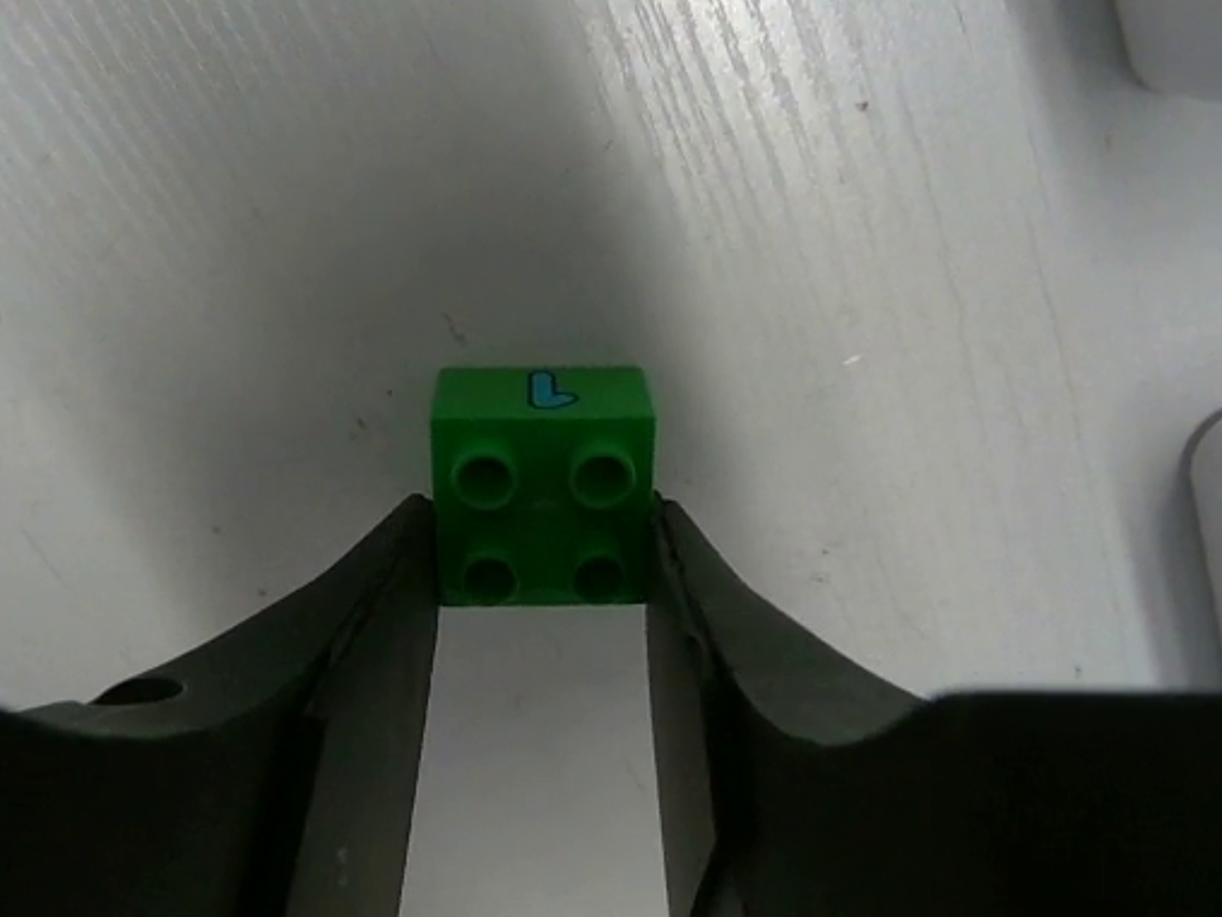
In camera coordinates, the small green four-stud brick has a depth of 13.3 centimeters.
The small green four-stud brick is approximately 3.1 centimeters in width.
